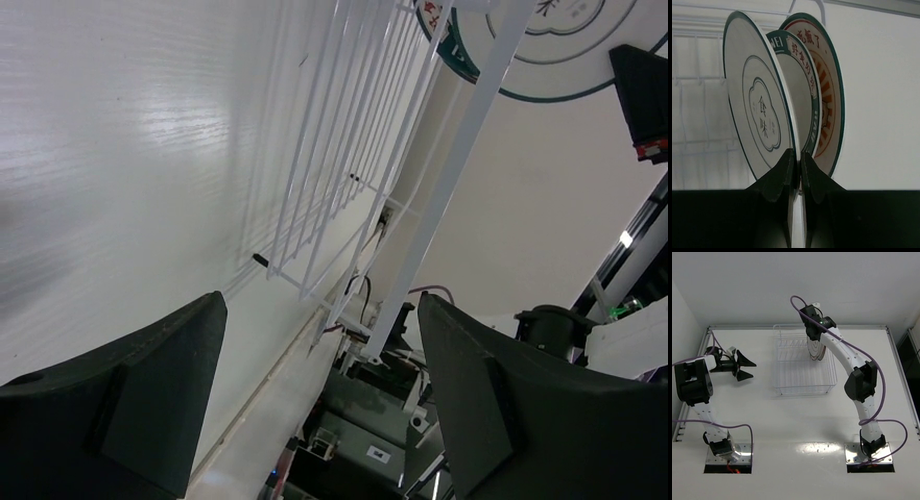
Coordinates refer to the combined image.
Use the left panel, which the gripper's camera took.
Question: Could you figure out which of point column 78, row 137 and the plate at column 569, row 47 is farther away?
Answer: The plate at column 569, row 47

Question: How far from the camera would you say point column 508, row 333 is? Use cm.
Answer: 61.1 cm

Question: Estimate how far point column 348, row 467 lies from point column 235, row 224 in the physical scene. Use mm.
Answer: 5497 mm

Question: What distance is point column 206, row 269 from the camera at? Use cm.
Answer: 24.8 cm

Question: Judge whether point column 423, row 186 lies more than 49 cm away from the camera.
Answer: Yes

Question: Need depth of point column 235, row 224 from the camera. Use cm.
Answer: 25.8 cm

